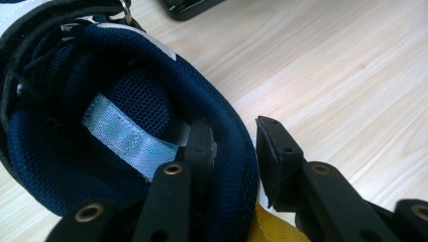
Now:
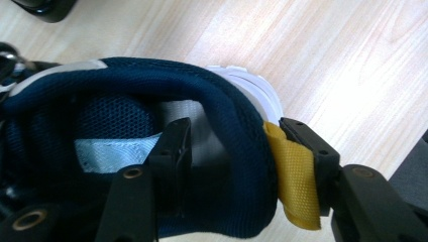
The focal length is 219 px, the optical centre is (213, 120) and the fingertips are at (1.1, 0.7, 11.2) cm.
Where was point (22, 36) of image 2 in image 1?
[147, 22]
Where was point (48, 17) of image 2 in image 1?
[172, 15]
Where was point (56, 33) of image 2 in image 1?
[172, 29]
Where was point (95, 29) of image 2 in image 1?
[202, 37]
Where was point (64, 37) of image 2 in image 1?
[176, 34]
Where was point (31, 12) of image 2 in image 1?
[165, 9]
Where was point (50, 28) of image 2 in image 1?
[169, 25]
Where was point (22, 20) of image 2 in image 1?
[153, 13]
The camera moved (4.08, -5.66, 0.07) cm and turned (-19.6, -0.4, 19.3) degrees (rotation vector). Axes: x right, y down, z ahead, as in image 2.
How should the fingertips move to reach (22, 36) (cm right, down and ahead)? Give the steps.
In image 1: (147, 22)
Lens distortion: small
Corrected for the turn = (147, 22) rotated by (19.6, 0.4, -19.3) degrees = (84, -49)
Disparity in y = -49 - 36 = -85 px
Pixels from centre = -49 - 120 = -169 px
Depth = (focal length * move down - pixels from centre * move ahead) / disparity = (219 * (-5.66) - (-169) * 0.07) / (-85) = (-1239.54 - (-11.83)) / (-85) = -1227.71 / (-85) = 14.4 cm
Right of the camera = (x - centre x) * depth / focal length = (22 - 213) * 14.4 / 219 = -12.6 cm
Down from the camera = (y - centre y) * depth / focal length = (36 - 120) * 14.4 / 219 = -5.5 cm
Offset = (right, down, depth) - fingertips = (-12.6, -5.5, 14.4) - (1.1, 0.7, 11.2) = (-13.7, -6.2, 3.2) cm
Between the fingers? no
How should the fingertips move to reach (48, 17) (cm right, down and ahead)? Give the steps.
In image 1: (172, 15)
Lens distortion: small
Corrected for the turn = (172, 15) rotated by (19.6, 0.4, -19.3) degrees = (108, -71)
Disparity in y = -71 - 17 = -88 px
Pixels from centre = -71 - 120 = -191 px
Depth = (focal length * move down - pixels from centre * move ahead) / disparity = (219 * (-5.66) - (-191) * 0.07) / (-88) = (-1239.54 - (-13.37)) / (-88) = -1226.17 / (-88) = 13.9 cm
Right of the camera = (x - centre x) * depth / focal length = (48 - 213) * 13.9 / 219 = -10.5 cm
Down from the camera = (y - centre y) * depth / focal length = (17 - 120) * 13.9 / 219 = -6.5 cm
Offset = (right, down, depth) - fingertips = (-10.5, -6.5, 13.9) - (1.1, 0.7, 11.2) = (-11.6, -7.2, 2.7) cm
Between the fingers? no
